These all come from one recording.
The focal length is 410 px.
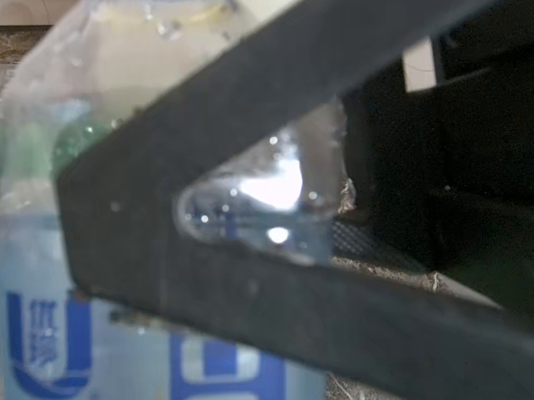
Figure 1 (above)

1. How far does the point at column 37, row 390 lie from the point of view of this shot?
The depth of the point at column 37, row 390 is 5.2 centimeters.
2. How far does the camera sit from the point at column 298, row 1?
The estimated depth of the point at column 298, row 1 from the camera is 4.3 centimeters.
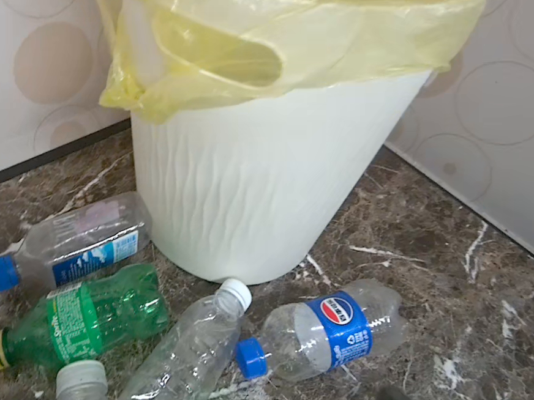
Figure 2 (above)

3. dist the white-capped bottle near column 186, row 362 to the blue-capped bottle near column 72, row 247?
Going straight from the white-capped bottle near column 186, row 362 to the blue-capped bottle near column 72, row 247 covers 14.6 centimeters.
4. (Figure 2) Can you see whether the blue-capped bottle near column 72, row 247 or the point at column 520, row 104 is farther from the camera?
Between the point at column 520, row 104 and the blue-capped bottle near column 72, row 247, the one that lies farther from the camera is the point at column 520, row 104.
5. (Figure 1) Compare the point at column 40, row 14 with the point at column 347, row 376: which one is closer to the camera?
Depth-wise, of the point at column 40, row 14 and the point at column 347, row 376, the nearer is the point at column 347, row 376.
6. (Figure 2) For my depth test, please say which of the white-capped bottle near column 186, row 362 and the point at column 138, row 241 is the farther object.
Of the pair the white-capped bottle near column 186, row 362 and the point at column 138, row 241, the one farther out is the point at column 138, row 241.
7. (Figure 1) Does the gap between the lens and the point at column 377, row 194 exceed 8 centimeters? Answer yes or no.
yes
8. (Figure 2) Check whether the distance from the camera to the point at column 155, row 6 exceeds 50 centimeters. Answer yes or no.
no
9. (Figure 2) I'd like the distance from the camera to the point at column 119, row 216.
Relative to the camera, the point at column 119, row 216 sits at a depth of 40.2 centimeters.
